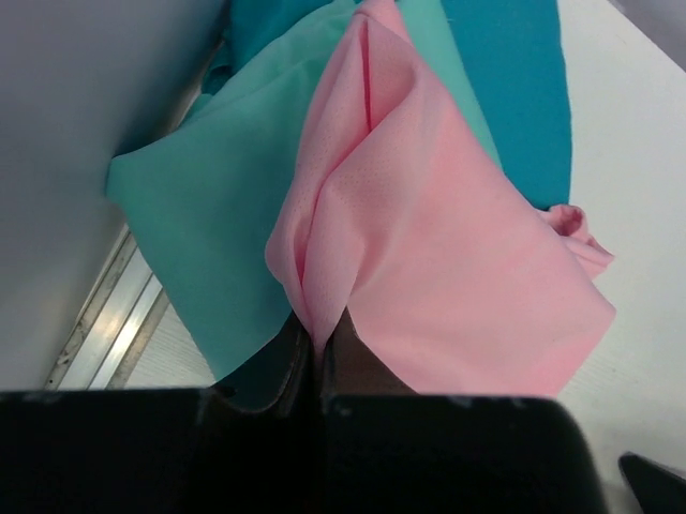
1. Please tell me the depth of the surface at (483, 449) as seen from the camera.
3.1 cm
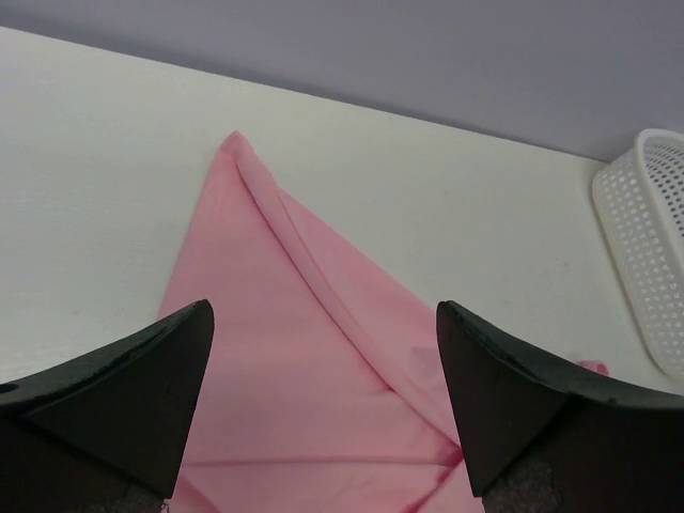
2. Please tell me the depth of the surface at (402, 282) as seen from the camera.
39.8 cm
